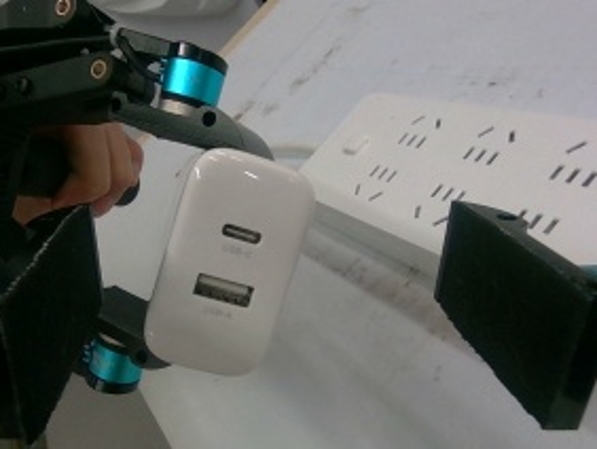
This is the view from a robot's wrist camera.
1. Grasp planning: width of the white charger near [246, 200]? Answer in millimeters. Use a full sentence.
From the image, the width of the white charger near [246, 200] is estimated at 26 millimeters.
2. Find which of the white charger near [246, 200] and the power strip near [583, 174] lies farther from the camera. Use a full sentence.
Looking at the white charger near [246, 200] and the power strip near [583, 174], the one further back is the power strip.
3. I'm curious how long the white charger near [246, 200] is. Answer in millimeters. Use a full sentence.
Measured end to end, the white charger near [246, 200] is approximately 47 millimeters.
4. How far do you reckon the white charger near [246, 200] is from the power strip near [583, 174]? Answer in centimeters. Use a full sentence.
In the real scene, the white charger near [246, 200] and the power strip near [583, 174] are separated by 16.7 centimeters, point to point.
